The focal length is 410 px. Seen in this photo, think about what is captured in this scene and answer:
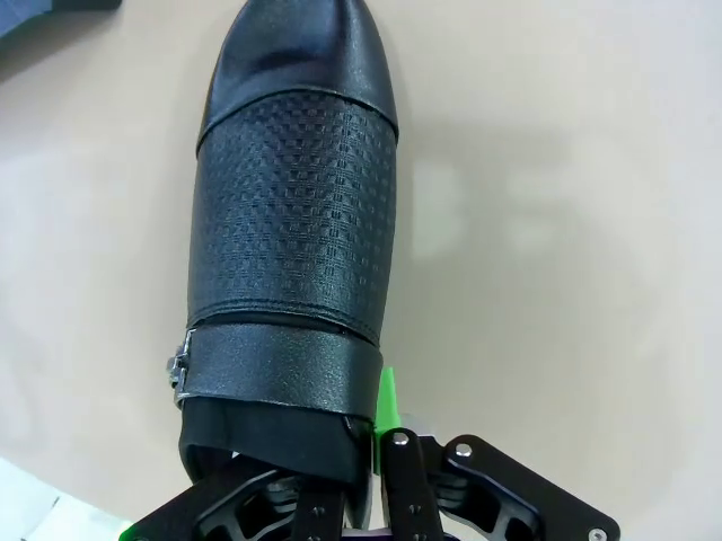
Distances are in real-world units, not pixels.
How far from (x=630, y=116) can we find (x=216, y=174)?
0.614ft

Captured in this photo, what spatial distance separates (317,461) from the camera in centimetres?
9.4

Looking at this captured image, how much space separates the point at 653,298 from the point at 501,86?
0.13 metres

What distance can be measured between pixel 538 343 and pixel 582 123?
0.11 meters

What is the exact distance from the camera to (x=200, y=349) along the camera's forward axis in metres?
0.10

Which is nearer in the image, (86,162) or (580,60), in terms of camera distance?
(580,60)

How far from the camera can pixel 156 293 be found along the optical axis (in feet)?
0.72

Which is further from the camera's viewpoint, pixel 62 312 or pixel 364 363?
pixel 62 312

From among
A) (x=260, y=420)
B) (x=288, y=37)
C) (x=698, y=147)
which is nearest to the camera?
(x=260, y=420)

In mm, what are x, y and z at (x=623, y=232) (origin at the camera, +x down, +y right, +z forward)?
(-23, 130, 173)

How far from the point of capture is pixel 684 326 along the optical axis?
177 millimetres

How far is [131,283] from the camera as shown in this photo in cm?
22.2

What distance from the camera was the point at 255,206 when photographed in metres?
0.11

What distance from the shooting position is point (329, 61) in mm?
113

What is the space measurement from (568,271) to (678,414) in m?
0.13

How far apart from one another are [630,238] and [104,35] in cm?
32.4

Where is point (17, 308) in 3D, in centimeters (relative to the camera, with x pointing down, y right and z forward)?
(2.4, -28.2, 25.0)

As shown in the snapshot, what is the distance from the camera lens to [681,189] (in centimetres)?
16.2

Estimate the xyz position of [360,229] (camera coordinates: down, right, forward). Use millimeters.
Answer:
(-14, 0, 113)

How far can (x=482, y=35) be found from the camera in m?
0.16

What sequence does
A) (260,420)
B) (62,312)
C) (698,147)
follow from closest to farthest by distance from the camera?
(260,420) < (698,147) < (62,312)

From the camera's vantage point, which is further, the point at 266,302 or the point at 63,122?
the point at 63,122

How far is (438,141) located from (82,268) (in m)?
0.23
